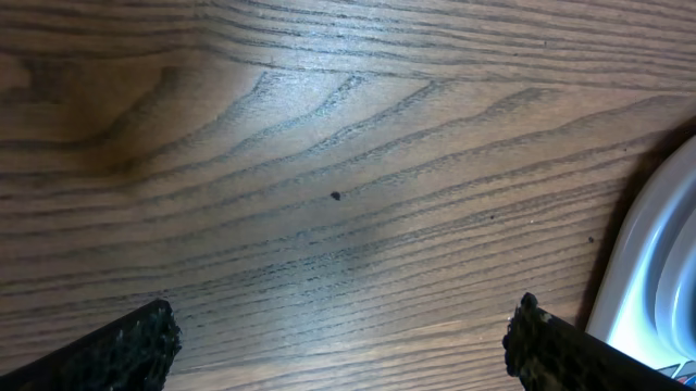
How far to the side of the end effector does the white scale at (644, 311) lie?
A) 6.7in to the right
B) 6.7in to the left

A

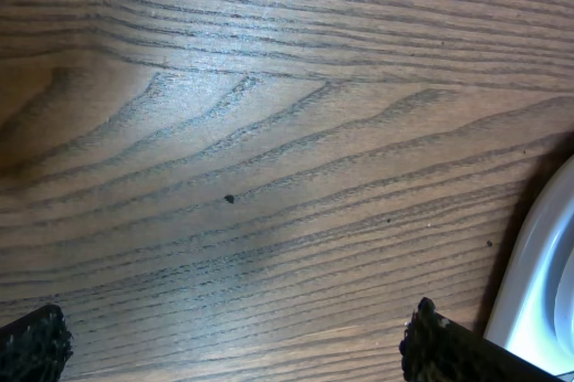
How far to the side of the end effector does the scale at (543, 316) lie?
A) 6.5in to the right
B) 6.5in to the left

A

